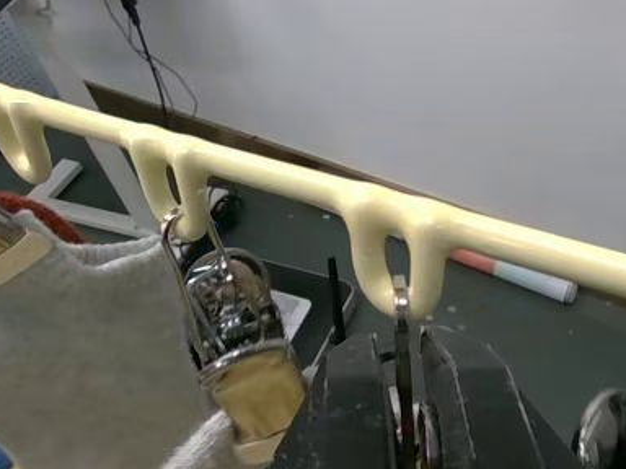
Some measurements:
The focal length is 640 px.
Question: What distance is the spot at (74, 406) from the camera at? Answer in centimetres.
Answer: It's about 20.0 cm away.

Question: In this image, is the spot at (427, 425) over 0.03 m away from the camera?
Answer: Yes.

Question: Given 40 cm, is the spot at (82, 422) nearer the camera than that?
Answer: Yes.

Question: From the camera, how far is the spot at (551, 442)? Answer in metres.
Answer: Depth: 0.066 m.

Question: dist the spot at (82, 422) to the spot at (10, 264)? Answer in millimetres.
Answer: Roughly 65 mm in a straight line.

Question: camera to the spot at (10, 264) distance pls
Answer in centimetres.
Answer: The camera is 16.8 cm from the spot at (10, 264).

